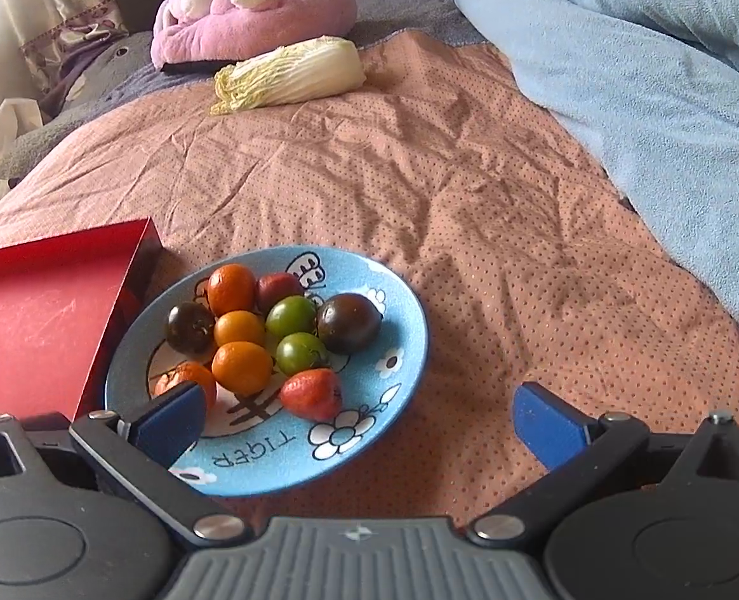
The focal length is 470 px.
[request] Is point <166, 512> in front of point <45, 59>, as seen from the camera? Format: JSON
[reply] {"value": true}
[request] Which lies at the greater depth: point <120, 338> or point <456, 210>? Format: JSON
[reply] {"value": "point <456, 210>"}
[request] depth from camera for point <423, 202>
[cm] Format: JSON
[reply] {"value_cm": 38.9}
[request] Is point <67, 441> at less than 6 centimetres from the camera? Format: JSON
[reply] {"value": false}
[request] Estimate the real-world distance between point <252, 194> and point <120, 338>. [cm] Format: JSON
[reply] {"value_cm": 19.9}
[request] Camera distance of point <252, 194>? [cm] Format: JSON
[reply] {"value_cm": 43.6}
